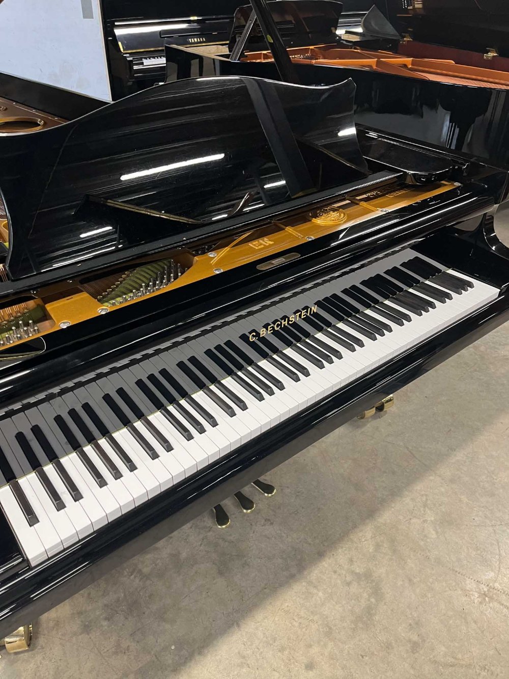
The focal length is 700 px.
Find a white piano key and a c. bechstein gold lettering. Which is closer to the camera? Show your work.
White piano key: pixel (44, 521), depth: about 106.7 cm
C. bechstein gold lettering: pixel (283, 322), depth: about 132.0 cm
Comparison: 106.7 < 132.0
Closer to the camera: white piano key
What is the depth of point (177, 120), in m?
1.331
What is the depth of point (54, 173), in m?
1.199
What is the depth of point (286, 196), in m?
1.408
